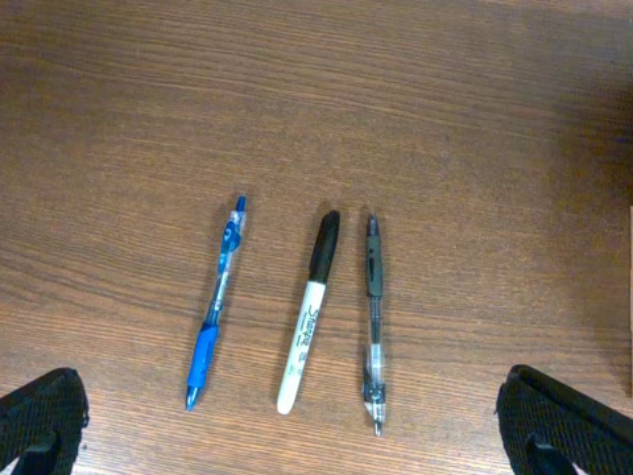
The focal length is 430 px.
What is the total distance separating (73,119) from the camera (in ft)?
0.994

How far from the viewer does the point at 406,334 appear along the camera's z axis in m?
0.290

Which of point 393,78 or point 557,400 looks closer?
point 557,400

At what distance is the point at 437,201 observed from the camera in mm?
305

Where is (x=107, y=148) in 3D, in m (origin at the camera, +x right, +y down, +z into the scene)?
(-0.150, -0.064, 0.301)

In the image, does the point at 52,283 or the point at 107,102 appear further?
the point at 107,102

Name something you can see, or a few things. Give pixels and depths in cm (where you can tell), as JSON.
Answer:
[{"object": "clear black pen", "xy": [373, 317]}, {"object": "black-capped white marker", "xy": [310, 310], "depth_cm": 27.8}, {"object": "blue pen", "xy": [215, 304], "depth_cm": 28.0}]

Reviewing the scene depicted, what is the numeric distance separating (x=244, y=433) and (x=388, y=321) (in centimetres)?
11.9

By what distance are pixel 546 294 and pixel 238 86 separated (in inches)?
10.35

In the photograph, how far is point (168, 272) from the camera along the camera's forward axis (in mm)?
289

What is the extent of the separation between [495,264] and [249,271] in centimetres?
16.9

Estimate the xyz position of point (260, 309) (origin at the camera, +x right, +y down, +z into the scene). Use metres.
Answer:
(-0.038, 0.048, 0.288)

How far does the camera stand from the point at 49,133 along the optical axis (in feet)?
0.986

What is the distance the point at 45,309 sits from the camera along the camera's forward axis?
0.281 metres

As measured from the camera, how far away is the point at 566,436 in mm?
75

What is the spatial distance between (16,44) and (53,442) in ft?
1.126

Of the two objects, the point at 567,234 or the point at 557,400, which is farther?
the point at 567,234

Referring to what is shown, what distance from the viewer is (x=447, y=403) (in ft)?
0.932
